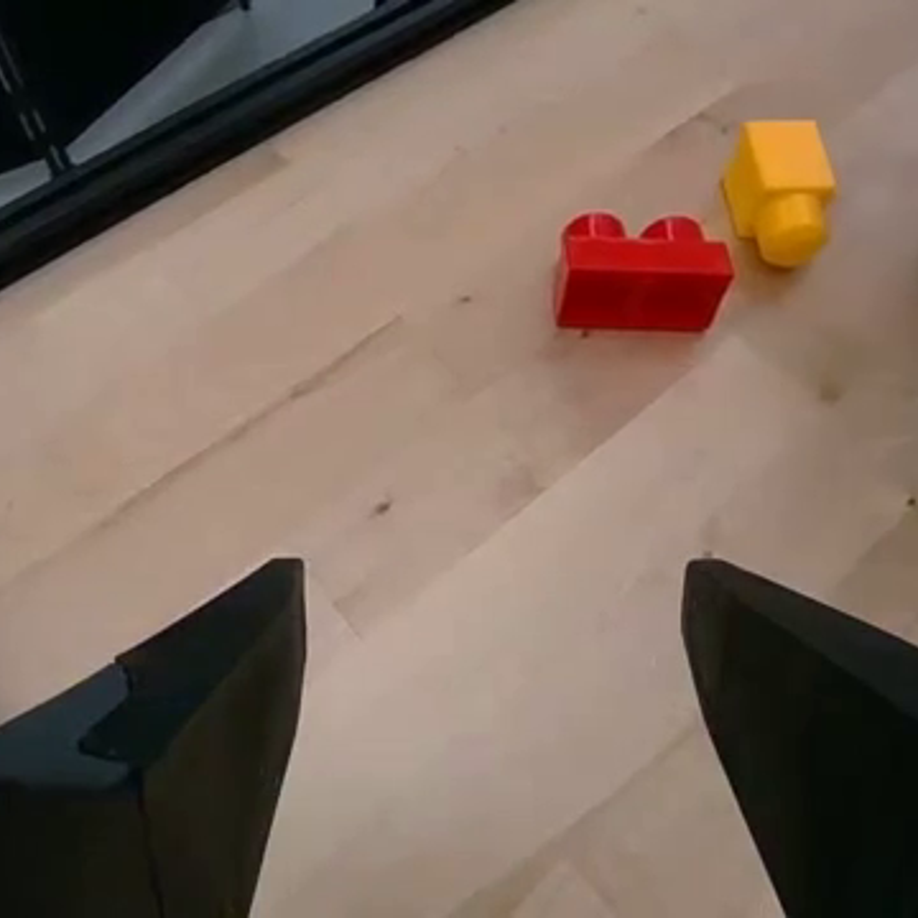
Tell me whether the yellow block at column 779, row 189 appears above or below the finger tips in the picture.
The yellow block at column 779, row 189 appears above the finger tips in the picture.
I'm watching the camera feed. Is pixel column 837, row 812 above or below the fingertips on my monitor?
In the shot, pixel column 837, row 812 is below the fingertips.
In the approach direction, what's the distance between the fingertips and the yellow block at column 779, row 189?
Approximately 25.8 centimeters.
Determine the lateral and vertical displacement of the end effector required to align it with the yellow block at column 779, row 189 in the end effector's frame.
The alignment correction needed for the yellow block at column 779, row 189 in the tool frame is 13.5 centimeters to the right and 4.8 centimeters up.
